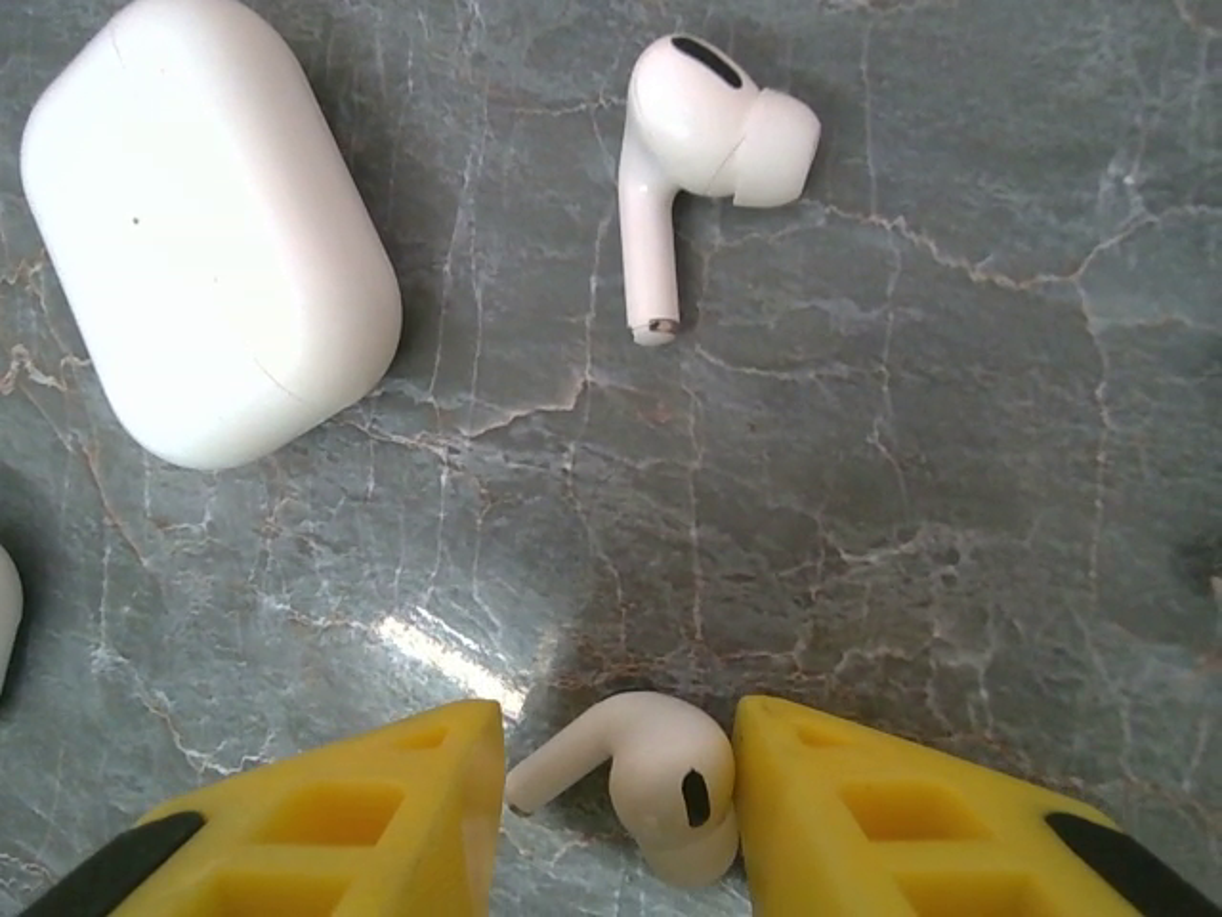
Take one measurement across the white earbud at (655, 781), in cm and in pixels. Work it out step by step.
Actual span ≈ 2.5 cm
Edge pixels: (554, 735), (736, 819)
Apparent span = √((736 - 554)² + (819 - 735)²) = 200 px
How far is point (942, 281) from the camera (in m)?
0.084
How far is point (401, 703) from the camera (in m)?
0.108
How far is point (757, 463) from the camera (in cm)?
9.1
